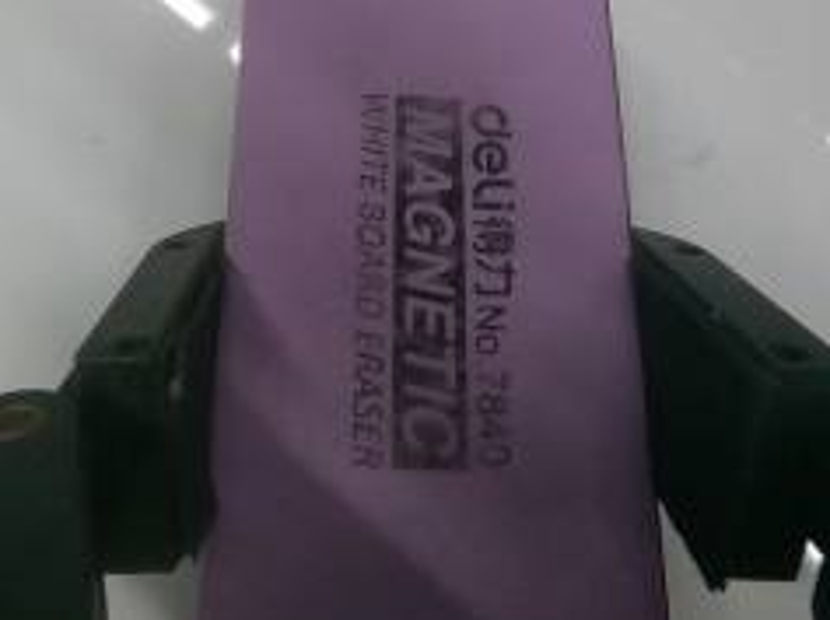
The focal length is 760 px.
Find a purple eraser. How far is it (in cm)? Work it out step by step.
Location: (436, 534)
Endpoints: (229, 281), (628, 281)
Size in the image = 628 - 229 = 399 px
Real size ≈ 4.3 cm
Depth = focal length * real size / size in the image = 760 * 4.3 / 399 = 8.2 cm
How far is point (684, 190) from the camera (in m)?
0.131
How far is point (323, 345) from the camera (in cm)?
7.9
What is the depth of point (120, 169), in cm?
12.5
